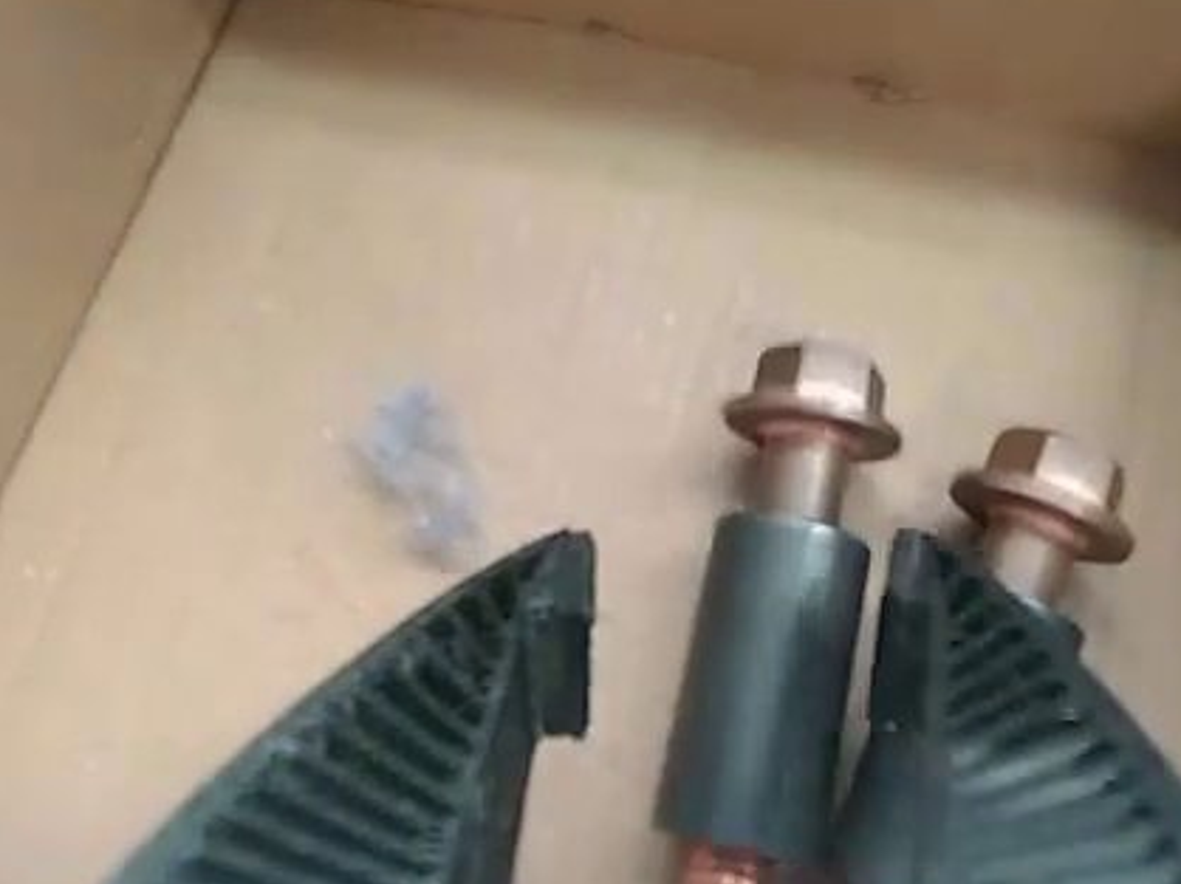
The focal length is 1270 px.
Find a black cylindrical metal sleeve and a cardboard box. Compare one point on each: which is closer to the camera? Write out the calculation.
Black cylindrical metal sleeve: at (764, 693), depth ~ 13.1 cm
Cardboard box: at (363, 40), depth ~ 18.1 cm
Compare the depths: 13.1 < 18.1
Answer: black cylindrical metal sleeve
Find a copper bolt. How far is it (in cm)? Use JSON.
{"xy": [1046, 492], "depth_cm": 13.5}
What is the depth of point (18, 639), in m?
0.150
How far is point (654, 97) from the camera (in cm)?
17.7
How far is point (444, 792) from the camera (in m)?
0.087
